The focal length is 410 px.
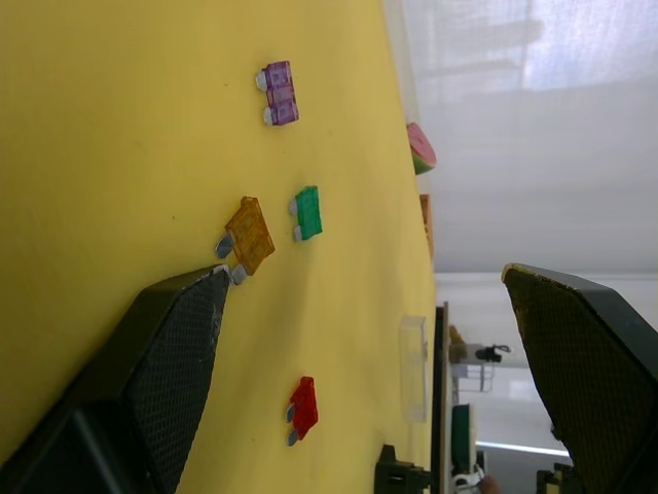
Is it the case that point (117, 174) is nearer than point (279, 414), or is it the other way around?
point (117, 174)

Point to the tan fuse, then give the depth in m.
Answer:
[247,235], 0.112 m

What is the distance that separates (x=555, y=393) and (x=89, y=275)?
8.7 centimetres

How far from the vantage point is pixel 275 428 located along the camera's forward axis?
12.7cm

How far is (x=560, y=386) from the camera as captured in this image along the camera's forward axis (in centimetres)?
7.4

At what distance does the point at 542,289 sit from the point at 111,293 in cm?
8.3

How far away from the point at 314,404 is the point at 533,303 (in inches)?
3.62

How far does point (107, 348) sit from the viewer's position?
6.2cm

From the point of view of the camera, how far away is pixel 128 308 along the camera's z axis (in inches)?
2.76

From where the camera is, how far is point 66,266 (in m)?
0.063

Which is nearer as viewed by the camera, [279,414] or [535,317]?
[535,317]

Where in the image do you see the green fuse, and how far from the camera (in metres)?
(306, 212), 0.149 metres

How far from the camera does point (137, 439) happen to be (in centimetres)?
5.9

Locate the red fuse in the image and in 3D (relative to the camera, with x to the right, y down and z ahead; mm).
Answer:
[302,407], at (-9, 58, 142)

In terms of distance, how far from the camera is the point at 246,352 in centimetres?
11.0

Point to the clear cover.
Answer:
(414, 368)

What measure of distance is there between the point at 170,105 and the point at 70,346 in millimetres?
53

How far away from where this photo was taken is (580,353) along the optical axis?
0.225ft

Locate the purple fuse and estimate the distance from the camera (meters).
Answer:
(278, 91), 0.126 meters

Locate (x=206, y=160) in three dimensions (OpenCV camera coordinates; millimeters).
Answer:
(-30, -21, 99)

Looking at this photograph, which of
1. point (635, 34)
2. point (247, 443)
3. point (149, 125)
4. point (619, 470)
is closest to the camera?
point (619, 470)

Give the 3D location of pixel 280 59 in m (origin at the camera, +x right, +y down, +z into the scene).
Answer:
(-0.016, -0.064, 0.138)
